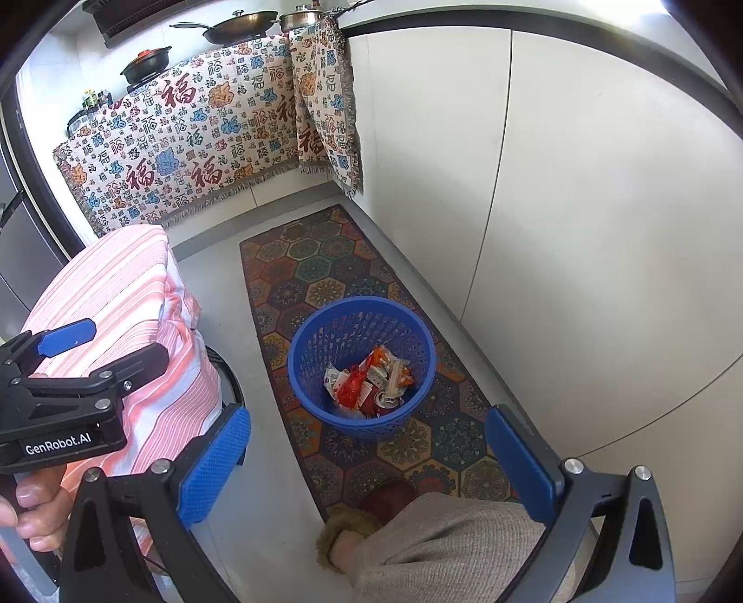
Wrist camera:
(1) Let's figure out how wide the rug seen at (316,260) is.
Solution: I'd estimate 45.3 cm.
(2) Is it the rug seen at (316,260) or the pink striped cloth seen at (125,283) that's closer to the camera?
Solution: The pink striped cloth is nearer the lens.
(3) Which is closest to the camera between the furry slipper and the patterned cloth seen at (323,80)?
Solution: The furry slipper is the nearer one.
